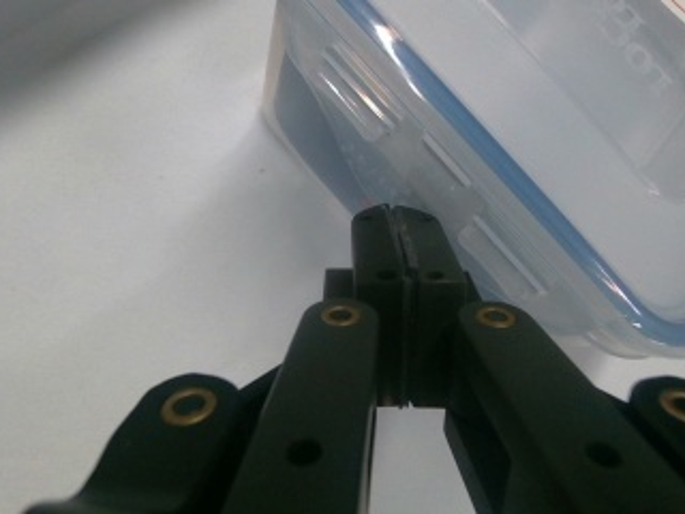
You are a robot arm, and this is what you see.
[request] Estimate the camera's range to the point at 212,303.
[reply] 12.8 centimeters
[request] Could you figure out which of the point at 281,412 and the point at 373,495 is farther away?
[reply] the point at 373,495
[request] Report the depth value at the point at 386,337.
[reply] 8.5 centimeters
[request] How long would a straight line from the point at 281,412 to the point at 373,495 be?
[reply] 8.2 centimeters
